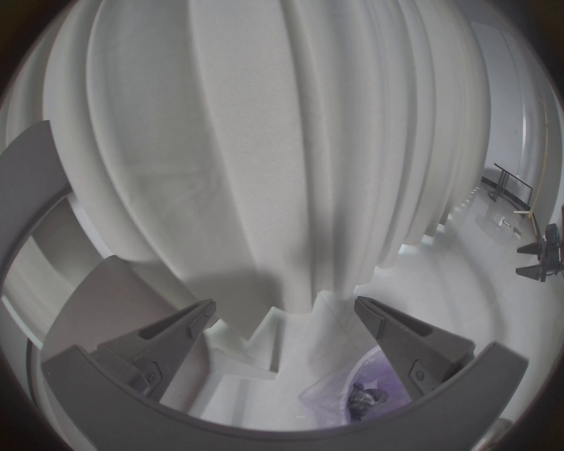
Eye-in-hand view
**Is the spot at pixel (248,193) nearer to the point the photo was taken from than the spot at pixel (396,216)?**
Yes.

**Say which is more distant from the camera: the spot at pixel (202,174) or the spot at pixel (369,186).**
The spot at pixel (369,186).

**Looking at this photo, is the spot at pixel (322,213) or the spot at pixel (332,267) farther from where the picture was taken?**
The spot at pixel (332,267).

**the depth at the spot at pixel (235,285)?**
346 mm.

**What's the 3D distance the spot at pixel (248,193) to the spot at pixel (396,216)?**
476 mm.

